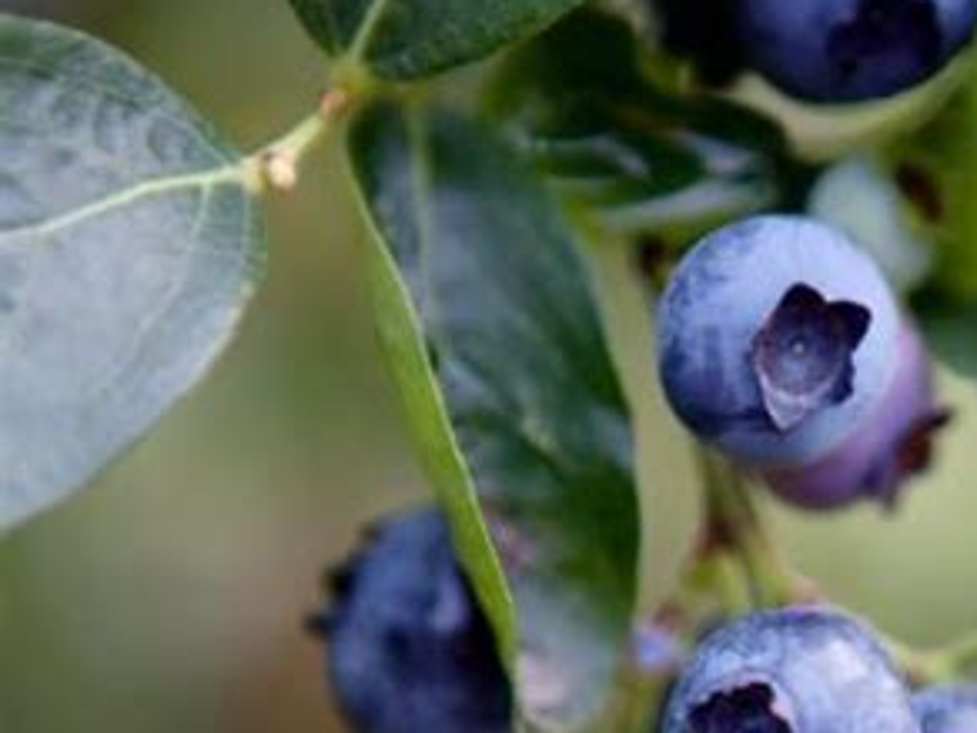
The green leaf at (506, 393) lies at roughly 29.8cm from the camera.
